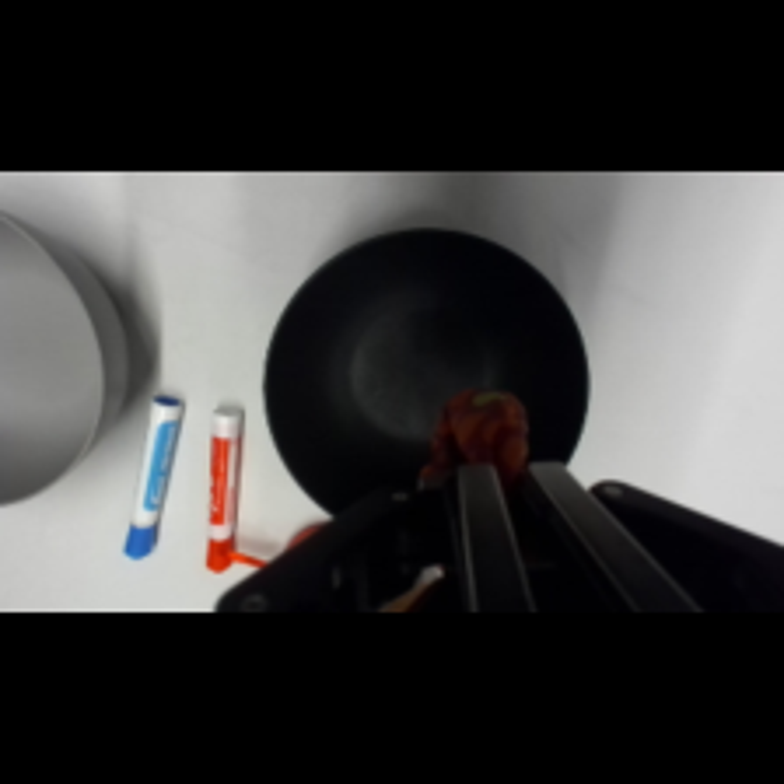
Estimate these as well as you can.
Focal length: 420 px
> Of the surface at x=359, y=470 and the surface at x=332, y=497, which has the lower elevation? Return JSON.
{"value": "surface at x=359, y=470"}
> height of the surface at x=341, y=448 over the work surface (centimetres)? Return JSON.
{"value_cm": 2.6}
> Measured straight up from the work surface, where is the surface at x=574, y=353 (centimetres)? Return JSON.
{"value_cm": 5.8}
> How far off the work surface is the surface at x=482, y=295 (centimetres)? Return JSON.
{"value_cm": 1.6}
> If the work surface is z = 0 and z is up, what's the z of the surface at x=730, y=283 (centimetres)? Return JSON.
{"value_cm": 0.0}
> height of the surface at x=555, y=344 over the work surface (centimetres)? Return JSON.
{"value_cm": 4.6}
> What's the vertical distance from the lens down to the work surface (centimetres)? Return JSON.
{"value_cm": 28.7}
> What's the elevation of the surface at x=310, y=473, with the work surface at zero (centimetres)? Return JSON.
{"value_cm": 5.6}
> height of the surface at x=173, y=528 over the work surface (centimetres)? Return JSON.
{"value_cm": 0.0}
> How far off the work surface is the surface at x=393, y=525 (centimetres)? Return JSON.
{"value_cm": 19.2}
